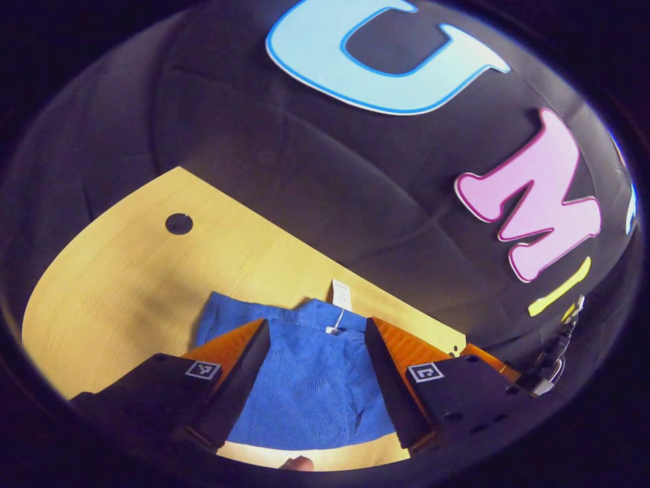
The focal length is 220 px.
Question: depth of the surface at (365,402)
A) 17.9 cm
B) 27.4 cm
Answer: B)

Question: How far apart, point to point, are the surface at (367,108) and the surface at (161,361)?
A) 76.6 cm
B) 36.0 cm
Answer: B)

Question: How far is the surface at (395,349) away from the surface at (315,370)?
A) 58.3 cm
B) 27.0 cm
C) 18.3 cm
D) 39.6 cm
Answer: B)

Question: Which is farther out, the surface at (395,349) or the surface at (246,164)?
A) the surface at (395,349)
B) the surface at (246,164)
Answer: B)

